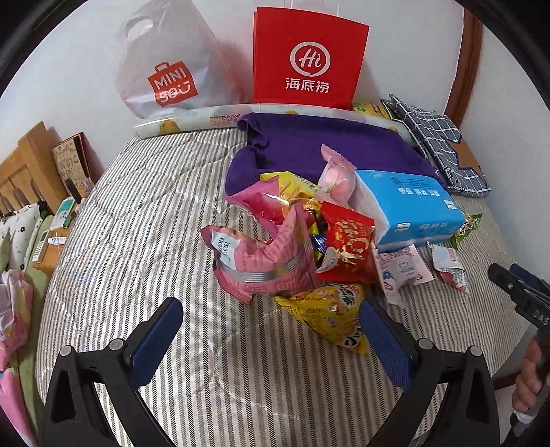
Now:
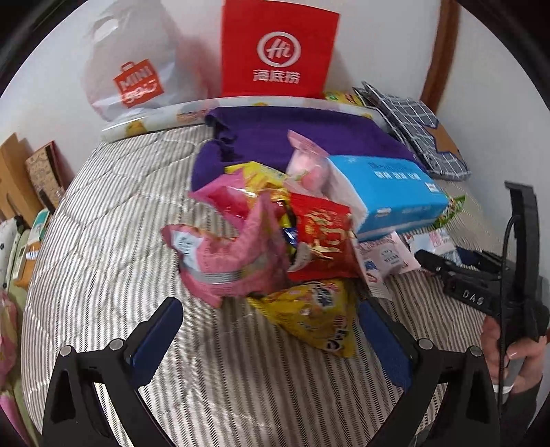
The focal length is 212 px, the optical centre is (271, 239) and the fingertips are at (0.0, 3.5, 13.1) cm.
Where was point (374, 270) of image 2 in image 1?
[391, 279]
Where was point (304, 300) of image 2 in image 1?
[332, 298]
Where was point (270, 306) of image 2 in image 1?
[297, 304]
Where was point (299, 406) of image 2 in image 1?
[312, 399]
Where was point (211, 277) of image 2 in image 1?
[246, 276]
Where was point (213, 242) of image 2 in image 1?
[249, 244]
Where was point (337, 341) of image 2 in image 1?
[354, 339]
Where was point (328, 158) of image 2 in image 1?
[356, 172]
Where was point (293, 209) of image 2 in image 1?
[324, 218]
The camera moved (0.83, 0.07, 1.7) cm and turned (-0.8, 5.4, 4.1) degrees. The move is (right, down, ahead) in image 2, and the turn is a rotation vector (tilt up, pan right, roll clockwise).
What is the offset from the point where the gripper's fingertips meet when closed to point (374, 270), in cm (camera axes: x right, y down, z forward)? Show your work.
Match in image 1: (391, 279)
Lens distortion: too large to triangulate
Estimated depth ≈ 15.1 cm
Right of the camera ≈ 8.1 cm
Down from the camera ≈ 2.5 cm
From the fingertips = (right, down, depth) − fingertips = (8.1, 2.5, 15.1) − (0.0, 3.5, 13.1) = (8.1, -1.0, 2.0) cm
Is that point where the fingertips would close? no
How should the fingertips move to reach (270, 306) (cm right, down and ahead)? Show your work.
Match in image 1: (297, 304)
Lens distortion: too large to triangulate
Estimated depth ≈ 13.8 cm
Right of the camera = (x − centre x) × depth ÷ focal length = (270 − 271) × 13.8 ÷ 212 = -0.1 cm
Down from the camera = (y − centre y) × depth ÷ focal length = (306 − 239) × 13.8 ÷ 212 = 4.4 cm
From the fingertips = (right, down, depth) − fingertips = (-0.1, 4.4, 13.8) − (0.0, 3.5, 13.1) = (-0.1, 0.9, 0.7) cm
Is that point where the fingertips would close? maybe
